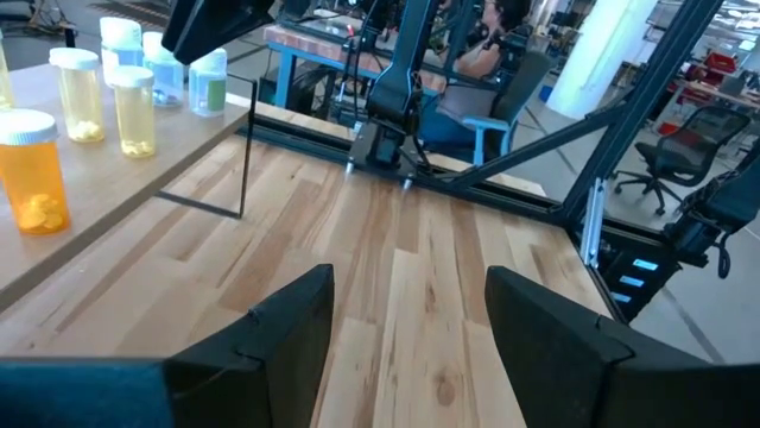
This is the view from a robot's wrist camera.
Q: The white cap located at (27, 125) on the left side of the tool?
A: Yes
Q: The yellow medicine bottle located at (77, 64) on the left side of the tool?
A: Yes
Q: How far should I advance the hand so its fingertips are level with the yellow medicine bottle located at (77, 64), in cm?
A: 18.6 cm
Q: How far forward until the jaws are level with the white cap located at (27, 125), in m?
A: 0.089 m
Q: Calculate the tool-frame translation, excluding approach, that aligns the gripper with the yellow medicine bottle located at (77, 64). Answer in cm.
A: 22.2 cm to the left, 6.5 cm up
